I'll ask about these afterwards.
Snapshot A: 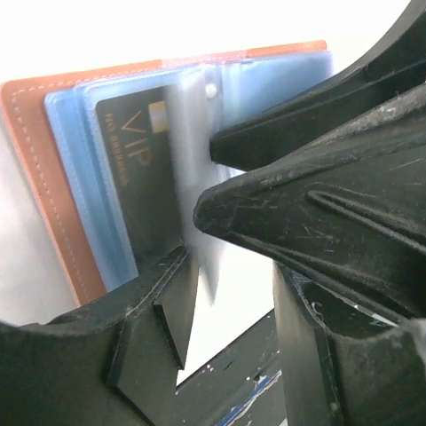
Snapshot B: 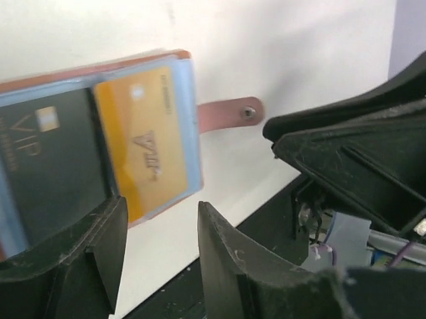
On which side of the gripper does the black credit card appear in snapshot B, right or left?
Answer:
Left.
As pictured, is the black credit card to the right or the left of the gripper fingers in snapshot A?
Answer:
Left.
